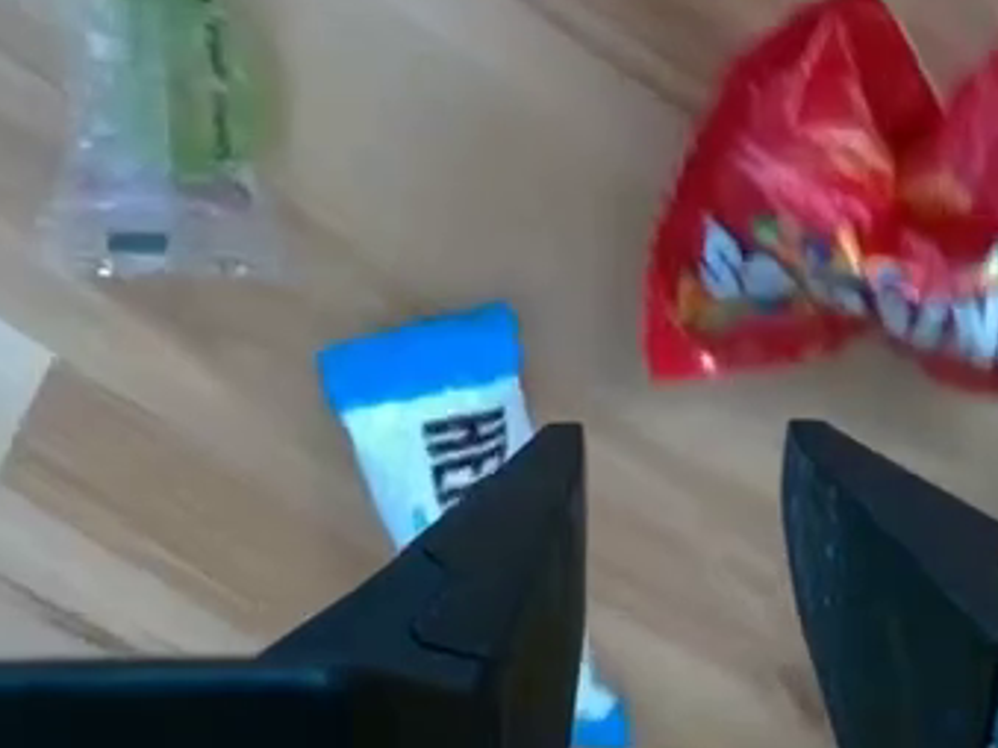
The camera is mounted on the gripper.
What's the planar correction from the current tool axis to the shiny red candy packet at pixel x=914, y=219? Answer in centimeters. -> right by 3.4 centimetres, up by 1.7 centimetres
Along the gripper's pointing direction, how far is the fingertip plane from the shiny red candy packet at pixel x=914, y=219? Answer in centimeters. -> 3.9 centimetres
